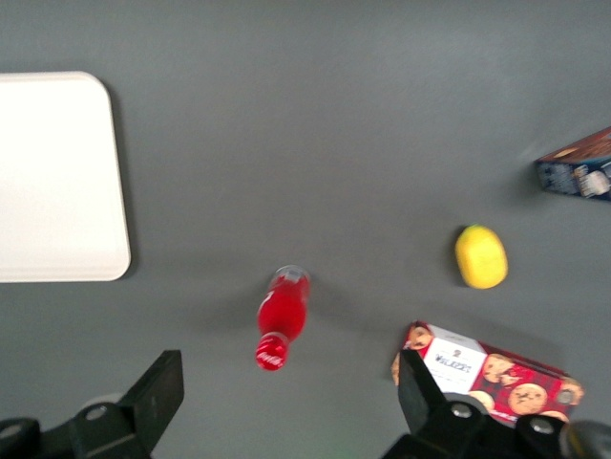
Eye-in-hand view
> tcp to the bottle at column 284, row 316 along the approach axis, how far
214 mm
> The bottle at column 284, row 316 is on the left or the right of the end effector?
left
